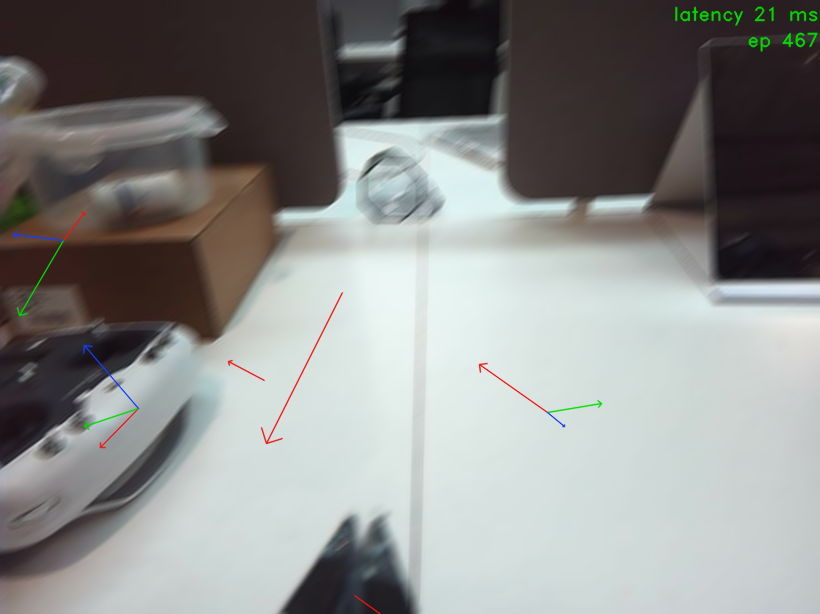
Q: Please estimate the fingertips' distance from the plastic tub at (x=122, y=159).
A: Roughly 44.6cm
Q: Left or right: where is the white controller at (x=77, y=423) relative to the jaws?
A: Left
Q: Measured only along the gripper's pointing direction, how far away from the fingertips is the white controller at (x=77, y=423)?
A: Roughly 16.0cm
